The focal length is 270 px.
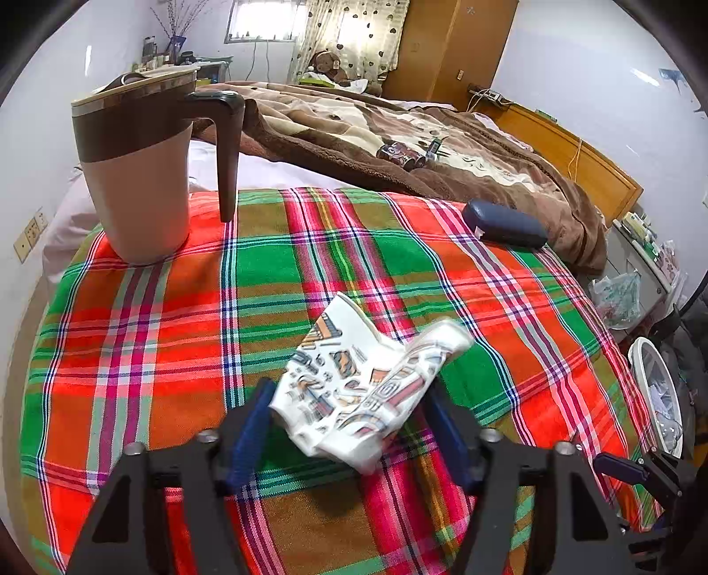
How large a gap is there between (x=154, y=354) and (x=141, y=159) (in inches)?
4.39

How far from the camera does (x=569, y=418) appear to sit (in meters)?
0.146

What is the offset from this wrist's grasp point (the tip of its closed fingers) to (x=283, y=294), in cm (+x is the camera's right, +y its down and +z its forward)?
(-4.2, -4.5, 3.5)

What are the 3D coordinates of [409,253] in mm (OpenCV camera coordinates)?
(48, -47, 216)

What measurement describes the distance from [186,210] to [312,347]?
0.142 m

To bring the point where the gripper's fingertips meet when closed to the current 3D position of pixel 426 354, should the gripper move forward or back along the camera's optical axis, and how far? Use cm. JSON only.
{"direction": "back", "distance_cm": 2.8}

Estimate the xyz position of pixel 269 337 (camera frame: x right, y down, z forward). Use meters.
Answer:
(-0.045, 0.015, 0.146)

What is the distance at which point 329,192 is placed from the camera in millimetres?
261

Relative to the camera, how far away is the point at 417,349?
108mm

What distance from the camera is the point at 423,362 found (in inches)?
3.96

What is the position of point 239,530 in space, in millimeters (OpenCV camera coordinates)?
(-46, 90, 77)

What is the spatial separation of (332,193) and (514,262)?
210 mm

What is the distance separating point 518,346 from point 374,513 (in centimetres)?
15.6

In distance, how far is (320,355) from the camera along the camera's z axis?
11.9cm

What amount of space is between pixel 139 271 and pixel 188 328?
0.075 meters

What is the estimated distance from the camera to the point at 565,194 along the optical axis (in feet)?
2.632

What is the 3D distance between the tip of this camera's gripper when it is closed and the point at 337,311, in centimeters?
3.7

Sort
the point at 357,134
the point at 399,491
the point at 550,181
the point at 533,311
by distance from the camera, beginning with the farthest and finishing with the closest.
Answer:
the point at 550,181, the point at 357,134, the point at 533,311, the point at 399,491

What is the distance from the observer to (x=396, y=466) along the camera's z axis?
0.112m

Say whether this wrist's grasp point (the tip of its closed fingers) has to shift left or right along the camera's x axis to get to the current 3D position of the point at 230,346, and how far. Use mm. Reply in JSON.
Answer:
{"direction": "left", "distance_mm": 65}

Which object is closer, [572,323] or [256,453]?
[256,453]

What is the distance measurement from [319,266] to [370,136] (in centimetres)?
61.2

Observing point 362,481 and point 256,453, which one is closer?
point 256,453

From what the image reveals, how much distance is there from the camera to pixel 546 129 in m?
1.089

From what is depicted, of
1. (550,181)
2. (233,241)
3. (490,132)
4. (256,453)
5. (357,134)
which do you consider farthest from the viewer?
(490,132)

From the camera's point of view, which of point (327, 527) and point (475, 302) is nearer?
point (327, 527)

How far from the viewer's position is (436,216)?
27.6 centimetres
